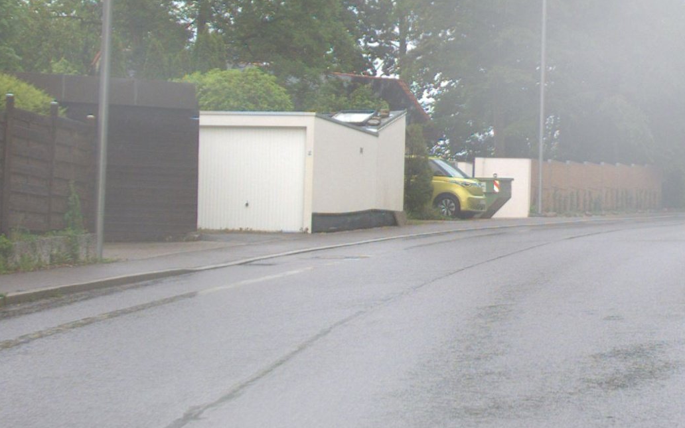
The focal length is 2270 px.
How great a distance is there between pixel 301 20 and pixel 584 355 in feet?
199

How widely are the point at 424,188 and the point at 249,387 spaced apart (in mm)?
49427

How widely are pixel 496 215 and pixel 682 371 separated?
175ft

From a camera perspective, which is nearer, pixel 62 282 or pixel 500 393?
pixel 500 393

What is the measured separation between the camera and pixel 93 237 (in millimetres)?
31729

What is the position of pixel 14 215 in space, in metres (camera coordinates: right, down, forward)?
(-4.18, 0.01, 29.22)

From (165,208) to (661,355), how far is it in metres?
25.3

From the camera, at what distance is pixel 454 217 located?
2382 inches

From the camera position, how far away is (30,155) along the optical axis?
97.0 feet

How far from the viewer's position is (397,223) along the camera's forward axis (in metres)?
54.6

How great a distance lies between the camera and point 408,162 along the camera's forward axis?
2208 inches

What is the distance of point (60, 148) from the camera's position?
30792 mm

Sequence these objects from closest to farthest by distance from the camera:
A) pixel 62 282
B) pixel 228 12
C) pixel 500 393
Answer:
pixel 500 393
pixel 62 282
pixel 228 12

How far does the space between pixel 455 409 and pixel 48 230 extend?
56.0ft

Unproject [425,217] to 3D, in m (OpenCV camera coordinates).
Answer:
(2.11, 0.08, 57.38)

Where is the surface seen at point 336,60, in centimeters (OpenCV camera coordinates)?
(-22, -524, 7820)

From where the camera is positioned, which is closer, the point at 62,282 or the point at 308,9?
the point at 62,282

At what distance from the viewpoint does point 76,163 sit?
31442 millimetres

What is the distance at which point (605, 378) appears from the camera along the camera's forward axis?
15825 millimetres

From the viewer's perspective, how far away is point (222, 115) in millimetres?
49606

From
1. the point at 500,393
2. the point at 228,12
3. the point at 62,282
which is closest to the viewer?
the point at 500,393

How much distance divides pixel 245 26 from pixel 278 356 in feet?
193
